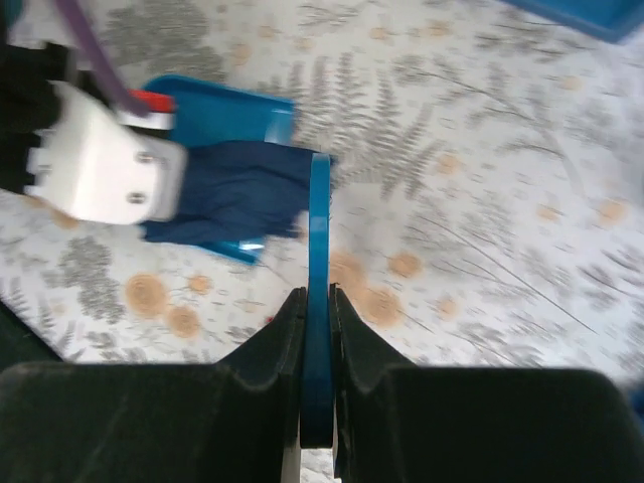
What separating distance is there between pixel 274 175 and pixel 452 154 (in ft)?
0.434

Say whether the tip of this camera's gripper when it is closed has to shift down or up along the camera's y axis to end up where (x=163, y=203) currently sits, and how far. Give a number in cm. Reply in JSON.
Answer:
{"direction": "up", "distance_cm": 4.1}

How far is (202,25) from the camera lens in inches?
12.33

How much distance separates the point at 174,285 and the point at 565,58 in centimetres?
34.5

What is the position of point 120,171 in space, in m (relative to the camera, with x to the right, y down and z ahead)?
(-0.094, -0.034, 0.182)

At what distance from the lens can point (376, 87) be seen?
0.293 metres

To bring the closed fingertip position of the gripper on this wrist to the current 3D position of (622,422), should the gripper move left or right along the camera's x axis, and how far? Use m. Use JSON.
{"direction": "right", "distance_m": 0.025}

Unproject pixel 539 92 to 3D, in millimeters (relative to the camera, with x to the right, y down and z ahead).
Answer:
(152, -107, 273)

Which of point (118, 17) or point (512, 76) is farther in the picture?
point (118, 17)

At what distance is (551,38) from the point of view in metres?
0.268

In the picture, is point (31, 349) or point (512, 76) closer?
point (512, 76)

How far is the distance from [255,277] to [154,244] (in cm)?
9.5

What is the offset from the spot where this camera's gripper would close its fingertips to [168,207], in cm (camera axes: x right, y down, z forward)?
(-7.8, -3.9, 5.4)

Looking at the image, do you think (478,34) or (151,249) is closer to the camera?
(478,34)

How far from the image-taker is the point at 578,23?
0.257 m

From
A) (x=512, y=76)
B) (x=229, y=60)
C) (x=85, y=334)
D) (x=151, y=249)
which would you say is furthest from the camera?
(x=85, y=334)

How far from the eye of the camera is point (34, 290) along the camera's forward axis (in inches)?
14.64

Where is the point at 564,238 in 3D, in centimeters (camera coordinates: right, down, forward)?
(17.3, -0.5, 28.0)

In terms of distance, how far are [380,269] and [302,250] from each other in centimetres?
6.4

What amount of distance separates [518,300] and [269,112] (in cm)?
23.4

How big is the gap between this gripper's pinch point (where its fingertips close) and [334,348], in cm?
4.5

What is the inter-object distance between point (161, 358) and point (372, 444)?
1.135ft

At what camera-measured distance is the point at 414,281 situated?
0.997ft

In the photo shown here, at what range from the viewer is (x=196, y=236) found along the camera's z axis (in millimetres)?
306

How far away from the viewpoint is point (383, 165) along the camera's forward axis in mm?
299

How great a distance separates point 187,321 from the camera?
34.5cm

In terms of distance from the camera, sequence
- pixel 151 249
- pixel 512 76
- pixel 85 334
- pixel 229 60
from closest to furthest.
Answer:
pixel 512 76 < pixel 229 60 < pixel 151 249 < pixel 85 334
